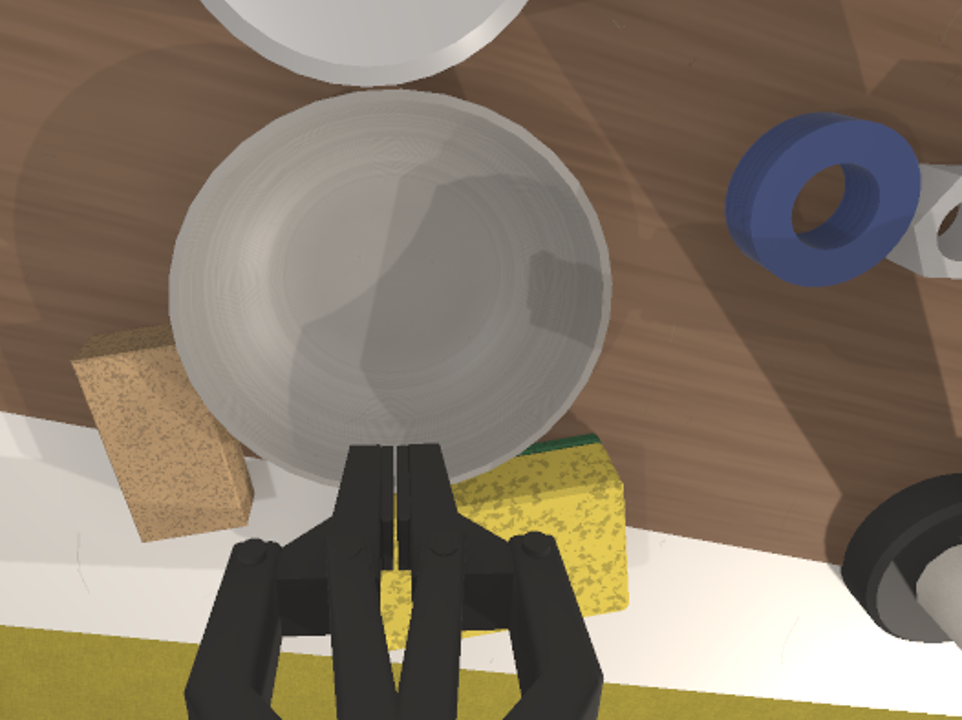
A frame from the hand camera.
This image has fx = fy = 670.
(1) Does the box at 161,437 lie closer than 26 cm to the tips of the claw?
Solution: Yes.
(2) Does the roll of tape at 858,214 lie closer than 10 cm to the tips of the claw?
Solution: No.
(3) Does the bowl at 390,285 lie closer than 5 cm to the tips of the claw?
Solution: No.
